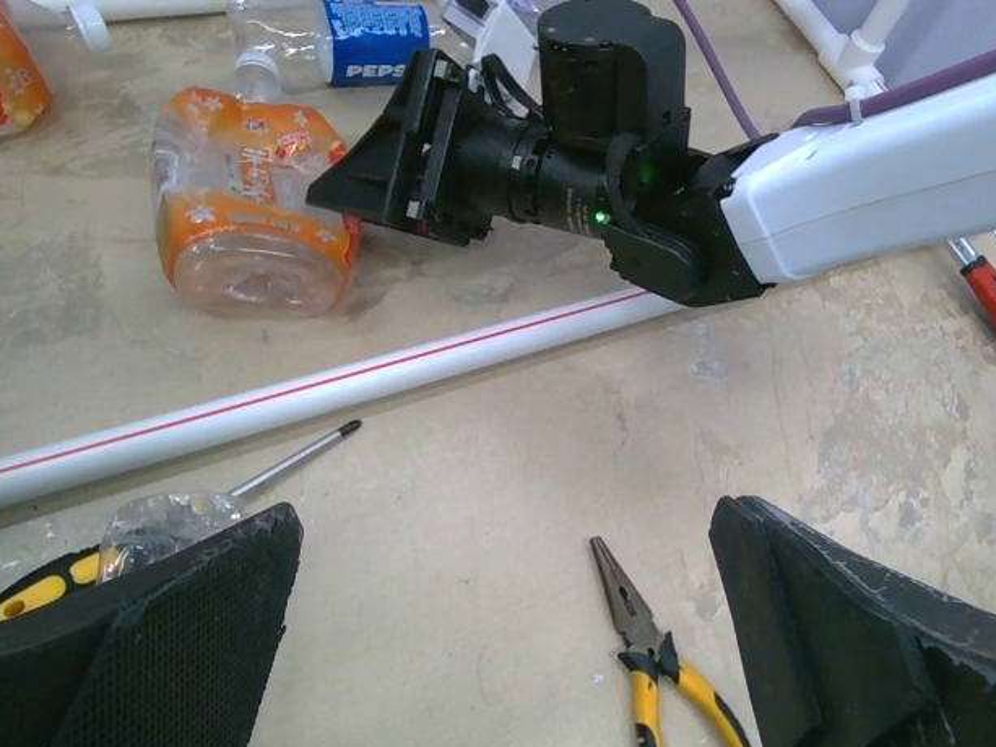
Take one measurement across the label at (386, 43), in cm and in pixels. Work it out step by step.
Real span ≈ 7.3 cm
Edge pixels: (332, 43), (429, 43)
Apparent span = 429 − 332 = 97 px
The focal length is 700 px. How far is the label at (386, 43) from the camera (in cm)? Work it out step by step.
Distance from the camera = focal length × real span / apparent span = 700 × 7.3 / 97 = 52.7 cm
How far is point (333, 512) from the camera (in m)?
0.401
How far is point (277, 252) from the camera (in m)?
0.403
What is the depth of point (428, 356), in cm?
43.8
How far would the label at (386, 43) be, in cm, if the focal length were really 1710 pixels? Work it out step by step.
Distance from the camera = focal length × real span / apparent span = 1710 × 7.3 / 97 = 128.7 cm
